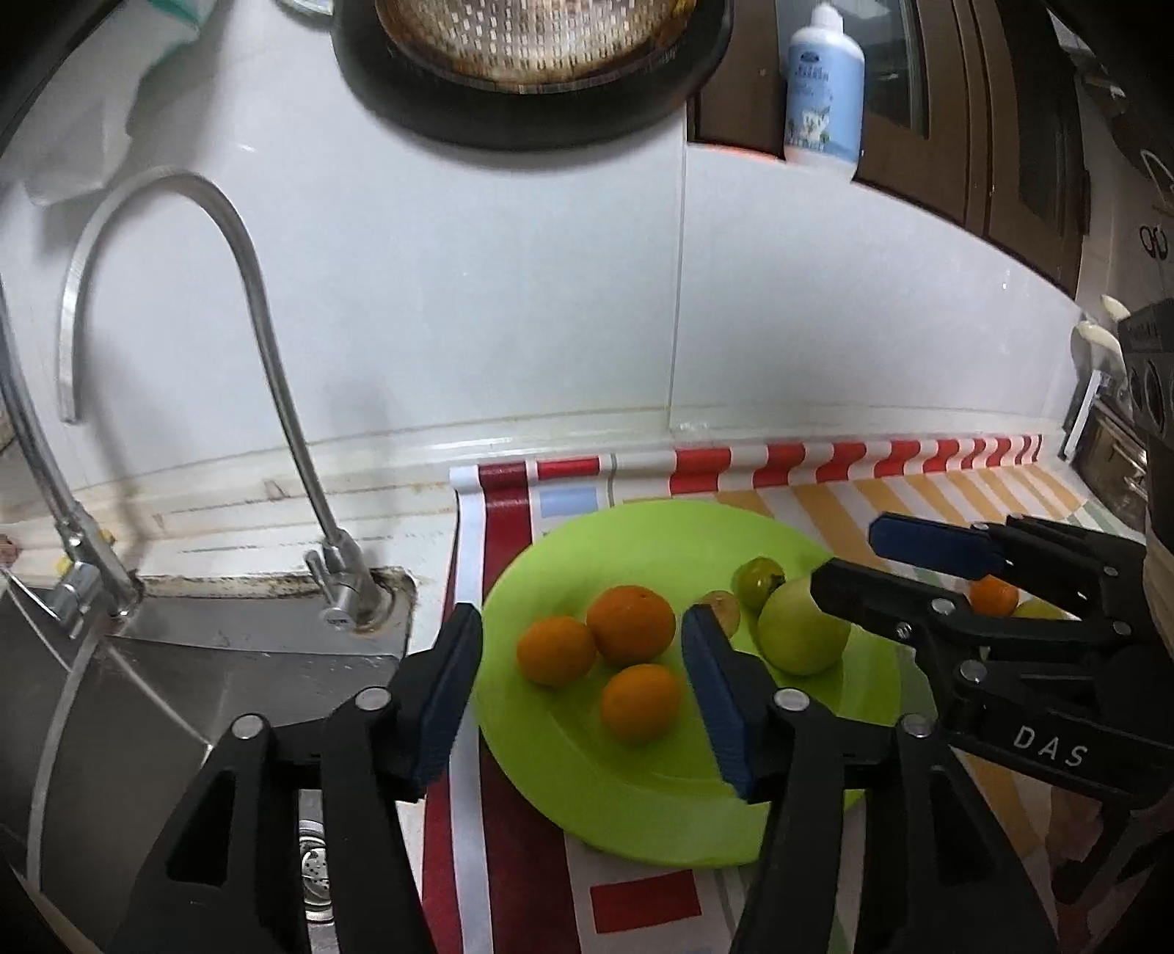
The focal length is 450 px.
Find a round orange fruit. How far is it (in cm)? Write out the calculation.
Location: (556, 650)
Edges: (518, 665), (593, 639)
Apparent span = √((593 - 518)² + (665 - 639)²) = 79 px
Real span ≈ 3.5 cm
Depth = focal length · real span / apparent span = 450 · 3.5 / 79 = 19.9 cm
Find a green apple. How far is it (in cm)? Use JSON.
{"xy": [797, 637], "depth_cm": 18.5}
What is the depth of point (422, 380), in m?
0.275
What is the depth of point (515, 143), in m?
0.186
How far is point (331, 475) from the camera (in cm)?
29.2
